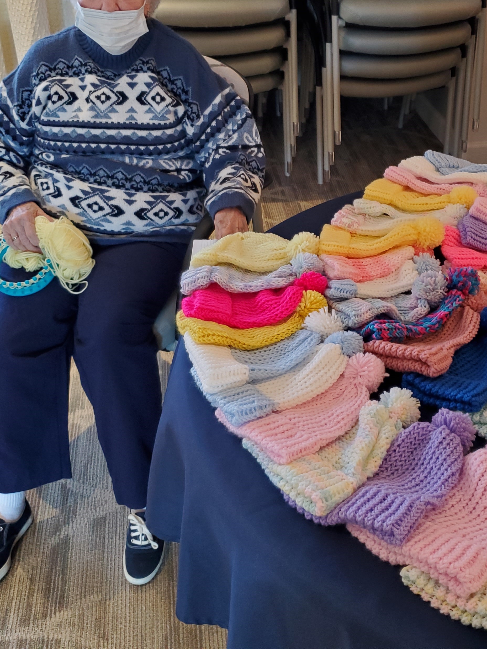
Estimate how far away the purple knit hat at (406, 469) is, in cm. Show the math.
Opposite edges: (468, 416), (361, 527)
True span ≈ 18.3 cm
Apparent span = √((468 − 361)² + (527 − 416)²) = 154 px
Focal length ≈ 750 px
Distance from the camera = focal length × true span / apparent span = 750 × 18.3 / 154 = 89.1 cm
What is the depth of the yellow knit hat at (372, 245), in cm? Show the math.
Opposite edges: (318, 243), (444, 233)
True span ≈ 22.3 cm
Apparent span = √((444 − 318)² + (243 − 233)²) = 126 px
Distance from the camera = focal length × true span / apparent span = 750 × 22.3 / 126 = 132.7 cm
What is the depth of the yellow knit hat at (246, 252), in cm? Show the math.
Opposite edges: (193, 252), (317, 252)
True span ≈ 21.3 cm
Apparent span = 317 − 193 = 124 px
Distance from the camera = focal length × true span / apparent span = 750 × 21.3 / 124 = 128.8 cm
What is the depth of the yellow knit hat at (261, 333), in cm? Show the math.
Opposite edges: (177, 328), (327, 305)
True span ≈ 22.6 cm
Apparent span = √((327 − 177)² + (328 − 305)²) = 152 px
Distance from the camera = focal length × true span / apparent span = 750 × 22.6 / 152 = 111.5 cm
